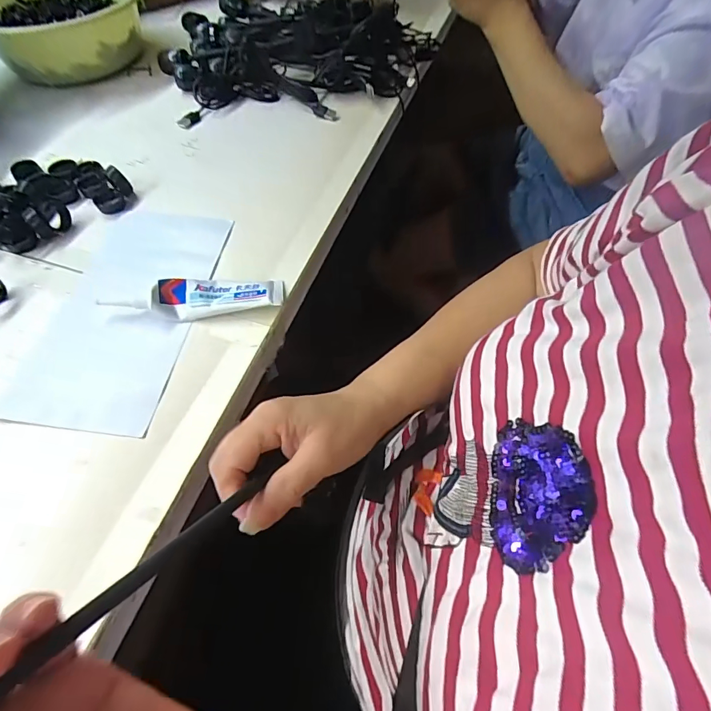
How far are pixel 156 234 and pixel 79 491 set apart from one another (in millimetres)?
251

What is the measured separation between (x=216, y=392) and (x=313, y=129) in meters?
0.37

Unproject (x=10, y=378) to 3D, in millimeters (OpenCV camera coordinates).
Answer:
(-274, 18, 341)

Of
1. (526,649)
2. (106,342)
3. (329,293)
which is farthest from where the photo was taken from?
(329,293)

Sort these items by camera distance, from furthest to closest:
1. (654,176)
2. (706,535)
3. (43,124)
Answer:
1. (43,124)
2. (654,176)
3. (706,535)

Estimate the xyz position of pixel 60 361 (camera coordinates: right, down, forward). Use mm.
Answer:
(-243, 5, 354)

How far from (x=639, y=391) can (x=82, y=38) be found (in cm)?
71.6

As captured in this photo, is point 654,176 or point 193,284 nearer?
point 654,176

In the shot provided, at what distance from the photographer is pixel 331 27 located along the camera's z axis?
0.56m

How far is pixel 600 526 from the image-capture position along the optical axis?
168 millimetres

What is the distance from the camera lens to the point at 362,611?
337 mm

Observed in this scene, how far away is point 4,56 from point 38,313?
0.43 metres

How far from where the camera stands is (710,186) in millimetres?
178

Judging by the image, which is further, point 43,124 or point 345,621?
point 43,124

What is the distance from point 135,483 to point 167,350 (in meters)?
0.11

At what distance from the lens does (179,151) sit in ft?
1.63

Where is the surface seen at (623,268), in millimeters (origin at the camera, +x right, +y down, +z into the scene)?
(127, -41, 204)

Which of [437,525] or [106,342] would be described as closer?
[437,525]

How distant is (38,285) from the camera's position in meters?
0.39

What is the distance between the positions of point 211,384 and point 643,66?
564 mm

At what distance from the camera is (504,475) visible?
21.8cm

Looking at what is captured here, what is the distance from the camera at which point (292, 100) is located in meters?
0.56

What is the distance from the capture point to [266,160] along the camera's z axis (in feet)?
1.65
